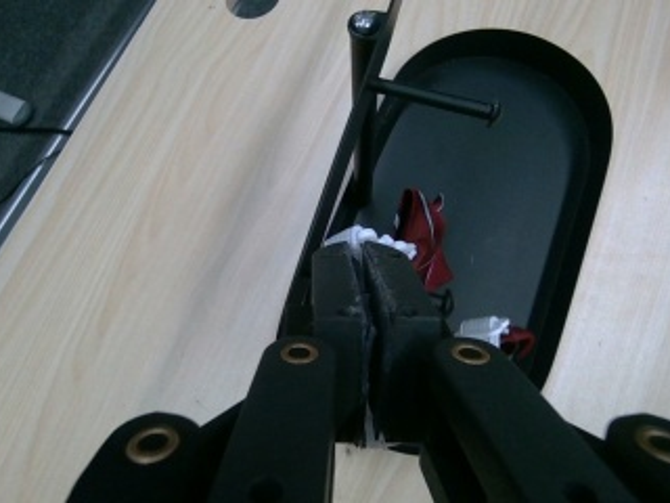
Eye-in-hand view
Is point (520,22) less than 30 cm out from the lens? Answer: No
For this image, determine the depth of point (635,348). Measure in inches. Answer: Approx. 11.6 in
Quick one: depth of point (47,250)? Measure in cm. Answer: Approx. 34.3 cm
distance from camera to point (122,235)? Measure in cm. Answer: Approx. 34.1 cm
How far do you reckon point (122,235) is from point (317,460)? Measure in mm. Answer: Approx. 333 mm
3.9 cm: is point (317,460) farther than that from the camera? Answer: Yes
